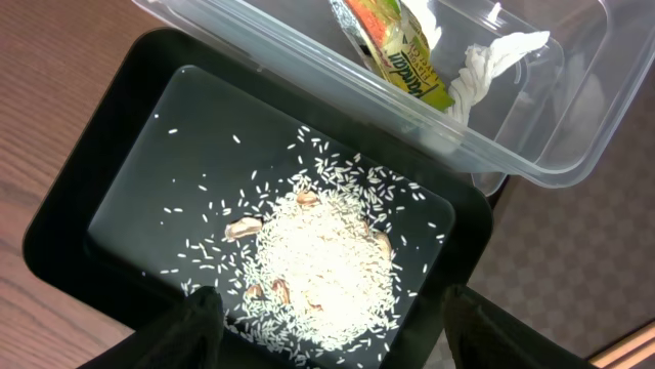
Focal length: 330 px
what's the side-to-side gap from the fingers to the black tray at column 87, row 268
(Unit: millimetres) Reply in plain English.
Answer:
The lateral move that lines the hand up with the black tray at column 87, row 268 is 182 mm left.
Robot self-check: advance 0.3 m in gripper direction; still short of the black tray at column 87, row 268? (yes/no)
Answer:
No.
